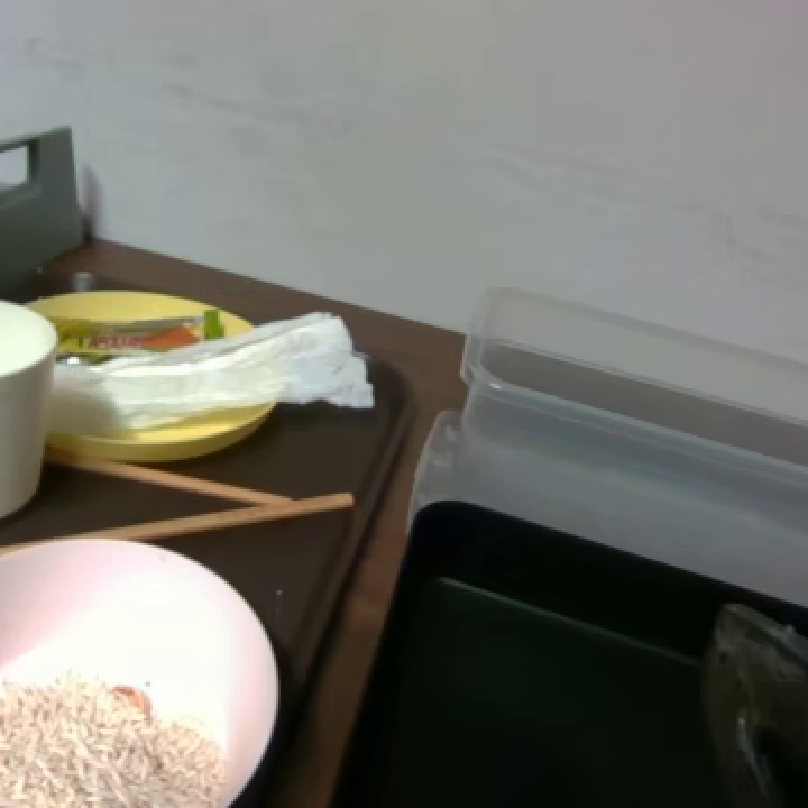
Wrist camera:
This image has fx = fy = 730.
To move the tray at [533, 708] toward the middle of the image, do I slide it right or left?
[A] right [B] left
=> [B] left
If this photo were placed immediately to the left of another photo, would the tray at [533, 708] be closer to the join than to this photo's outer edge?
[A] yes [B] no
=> [A] yes
